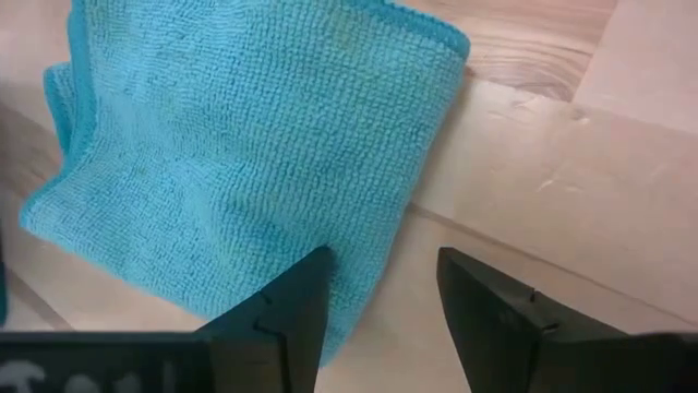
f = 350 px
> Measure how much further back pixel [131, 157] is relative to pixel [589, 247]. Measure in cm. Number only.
4.1
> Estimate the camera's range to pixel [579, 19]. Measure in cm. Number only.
9.9
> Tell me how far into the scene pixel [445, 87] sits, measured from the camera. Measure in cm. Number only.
10.2
